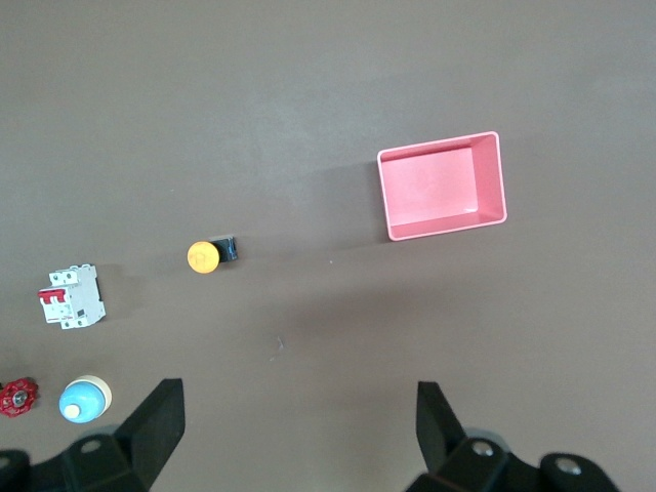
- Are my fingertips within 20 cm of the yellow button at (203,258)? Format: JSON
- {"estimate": false}
